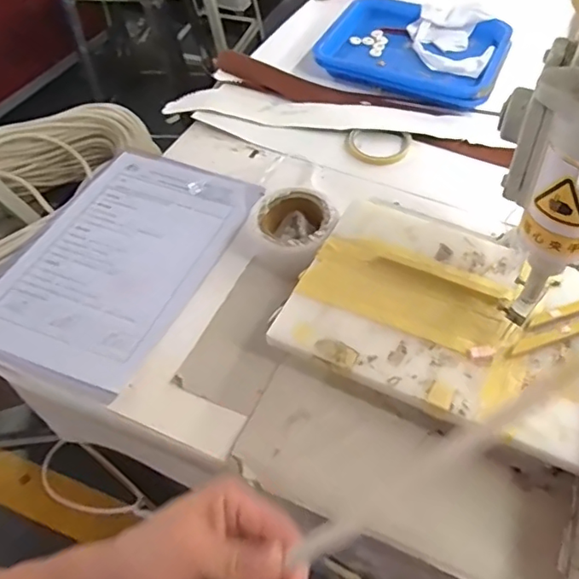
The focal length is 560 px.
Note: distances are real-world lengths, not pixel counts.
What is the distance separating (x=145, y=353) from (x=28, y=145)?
61.8cm

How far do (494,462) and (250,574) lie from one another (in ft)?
0.903

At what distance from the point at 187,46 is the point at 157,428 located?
1.663 metres

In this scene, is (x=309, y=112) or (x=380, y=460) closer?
(x=380, y=460)

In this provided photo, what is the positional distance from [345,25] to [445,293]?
54.0 centimetres

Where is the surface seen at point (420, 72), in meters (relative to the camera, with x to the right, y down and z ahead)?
(0.201, -0.333, 0.799)

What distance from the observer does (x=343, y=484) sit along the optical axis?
52.1 centimetres

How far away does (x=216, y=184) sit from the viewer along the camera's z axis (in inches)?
28.56

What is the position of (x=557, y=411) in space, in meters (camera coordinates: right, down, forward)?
(0.227, 0.102, 0.459)

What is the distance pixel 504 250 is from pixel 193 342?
0.338m

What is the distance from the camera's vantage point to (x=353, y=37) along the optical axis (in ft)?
2.790

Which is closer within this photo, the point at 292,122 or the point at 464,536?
the point at 464,536

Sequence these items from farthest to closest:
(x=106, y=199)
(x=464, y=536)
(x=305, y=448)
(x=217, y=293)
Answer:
1. (x=106, y=199)
2. (x=217, y=293)
3. (x=305, y=448)
4. (x=464, y=536)

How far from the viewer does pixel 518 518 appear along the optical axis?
48.4 centimetres

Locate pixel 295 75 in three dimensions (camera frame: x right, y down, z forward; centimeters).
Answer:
(1.1, -33.3, 83.6)

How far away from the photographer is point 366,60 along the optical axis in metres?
0.828

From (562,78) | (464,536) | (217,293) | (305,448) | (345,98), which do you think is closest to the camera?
(562,78)

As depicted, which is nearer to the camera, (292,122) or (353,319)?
(353,319)

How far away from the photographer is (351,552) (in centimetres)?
65.0

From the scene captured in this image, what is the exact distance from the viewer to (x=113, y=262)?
0.675 metres

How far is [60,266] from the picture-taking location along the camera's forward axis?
0.673 metres

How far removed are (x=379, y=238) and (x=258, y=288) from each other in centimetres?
14.6

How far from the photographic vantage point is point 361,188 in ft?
2.352
